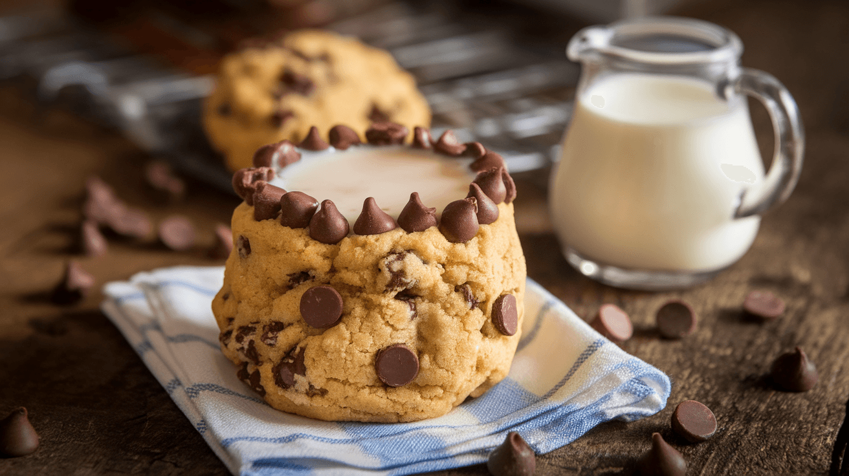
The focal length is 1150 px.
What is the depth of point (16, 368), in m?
0.307
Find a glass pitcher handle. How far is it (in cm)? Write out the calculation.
Pixel: (783, 141)
Opposite edges: (767, 73), (774, 204)
Size in pixels = sqrt((774 - 767)^2 + (204 - 73)^2) = 131 px
Physical size ≈ 3.8 cm
Depth = focal length * physical size / size in pixels = 1150 * 3.8 / 131 = 33.4 cm
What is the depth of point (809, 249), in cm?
38.4
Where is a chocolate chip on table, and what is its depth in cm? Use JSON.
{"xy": [661, 460], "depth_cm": 26.5}
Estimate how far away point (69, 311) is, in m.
0.337
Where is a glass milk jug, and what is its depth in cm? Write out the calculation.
Pixel: (666, 154)
Opposite edges: (639, 287), (694, 19)
Size in pixels = sqrt((694 - 639)^2 + (287 - 19)^2) = 274 px
Physical size ≈ 8.1 cm
Depth = focal length * physical size / size in pixels = 1150 * 8.1 / 274 = 34.0 cm
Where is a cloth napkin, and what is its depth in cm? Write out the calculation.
Pixel: (301, 445)
Opposite edges: (153, 372), (662, 407)
Size in pixels = sqrt((662 - 153)^2 + (407 - 372)^2) = 510 px
Physical size ≈ 12.8 cm
Depth = focal length * physical size / size in pixels = 1150 * 12.8 / 510 = 28.9 cm
